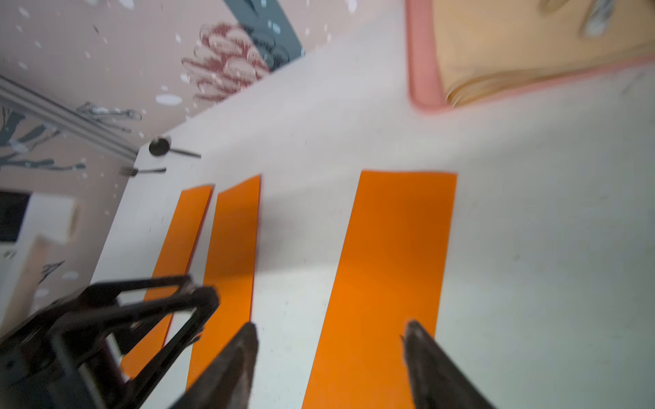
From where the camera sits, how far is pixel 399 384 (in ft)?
0.645

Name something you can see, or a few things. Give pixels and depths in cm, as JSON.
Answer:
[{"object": "orange paper", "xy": [389, 247], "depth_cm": 24.0}, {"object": "pink tray", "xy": [422, 70], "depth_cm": 29.1}]

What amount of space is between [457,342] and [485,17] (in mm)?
330

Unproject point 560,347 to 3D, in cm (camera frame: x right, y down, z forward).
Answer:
(16.3, 9.6, 16.1)

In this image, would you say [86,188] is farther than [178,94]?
Yes

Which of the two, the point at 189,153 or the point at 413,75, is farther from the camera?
the point at 189,153

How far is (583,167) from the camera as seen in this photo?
18.9 cm

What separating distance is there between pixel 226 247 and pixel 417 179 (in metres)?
0.290

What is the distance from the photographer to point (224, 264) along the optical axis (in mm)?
344

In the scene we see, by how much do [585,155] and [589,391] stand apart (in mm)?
164

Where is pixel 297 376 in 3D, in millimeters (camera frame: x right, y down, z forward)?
(-33, 170, 239)

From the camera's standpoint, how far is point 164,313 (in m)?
0.150

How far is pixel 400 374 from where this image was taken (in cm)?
19.9

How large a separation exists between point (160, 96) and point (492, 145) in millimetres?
692

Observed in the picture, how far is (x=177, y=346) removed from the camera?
0.500 ft

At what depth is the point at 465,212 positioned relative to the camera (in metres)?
0.218

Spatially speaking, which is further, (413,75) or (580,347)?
(413,75)

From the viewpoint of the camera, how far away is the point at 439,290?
0.206 m
